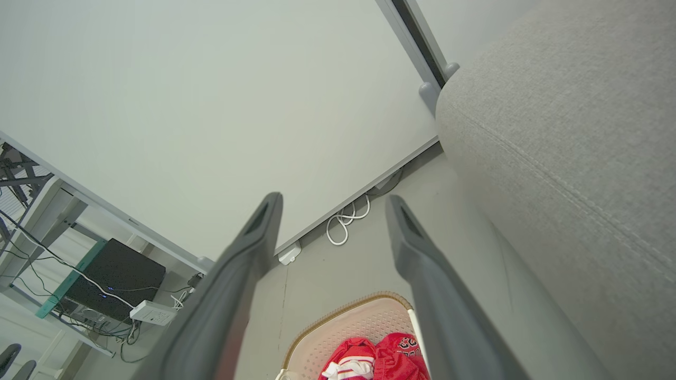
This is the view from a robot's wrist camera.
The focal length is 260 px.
Input: Work out how far the point at [356, 330] is from the camera's viewpoint. (Unit: centimetres)
Output: 52.4
Input: Work out how far the point at [479, 285] is from the camera's viewpoint. (Unit: centimetres)
Output: 51.3
Input: Work out how far the point at [122, 328] is from the camera's viewpoint. (Unit: centimetres)
Output: 159.3
Input: Work out how far the point at [285, 263] is from the camera's viewpoint. (Unit: centimetres)
Output: 100.7
Input: Work out how far the point at [243, 287] is from the camera's viewpoint. (Unit: centimetres)
Output: 7.1
